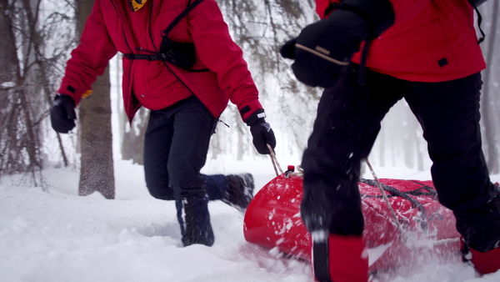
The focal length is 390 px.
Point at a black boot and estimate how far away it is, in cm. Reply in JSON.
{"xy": [195, 220], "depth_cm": 211.0}
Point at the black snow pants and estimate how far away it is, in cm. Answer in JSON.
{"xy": [177, 149], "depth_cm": 213.2}
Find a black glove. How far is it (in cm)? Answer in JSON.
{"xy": [261, 132], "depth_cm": 212.2}
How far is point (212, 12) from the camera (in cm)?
219.2
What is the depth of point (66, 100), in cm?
230.0
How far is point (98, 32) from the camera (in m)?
2.393
